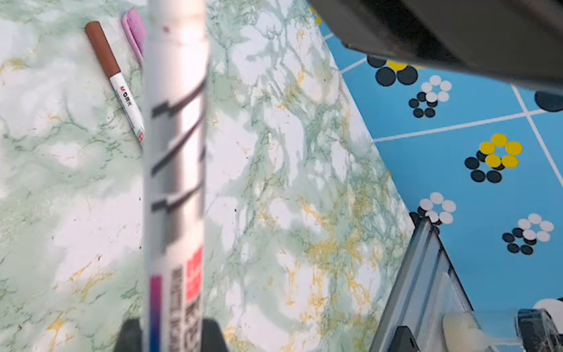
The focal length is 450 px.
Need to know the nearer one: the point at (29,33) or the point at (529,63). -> The point at (529,63)
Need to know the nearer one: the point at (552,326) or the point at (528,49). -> The point at (528,49)
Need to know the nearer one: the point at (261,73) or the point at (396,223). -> The point at (261,73)
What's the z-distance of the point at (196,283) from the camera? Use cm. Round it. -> 8 cm
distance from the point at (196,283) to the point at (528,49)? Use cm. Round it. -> 6 cm
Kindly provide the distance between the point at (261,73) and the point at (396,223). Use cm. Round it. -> 29 cm
